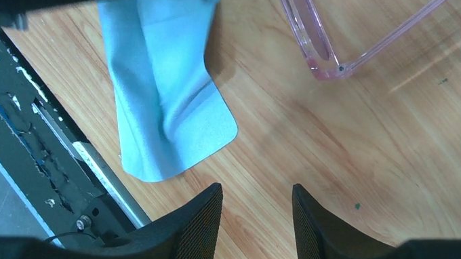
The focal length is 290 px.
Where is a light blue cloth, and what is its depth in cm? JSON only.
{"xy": [177, 123], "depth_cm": 21.2}
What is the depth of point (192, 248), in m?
0.090
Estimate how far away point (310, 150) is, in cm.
17.9
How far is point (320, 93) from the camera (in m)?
0.168
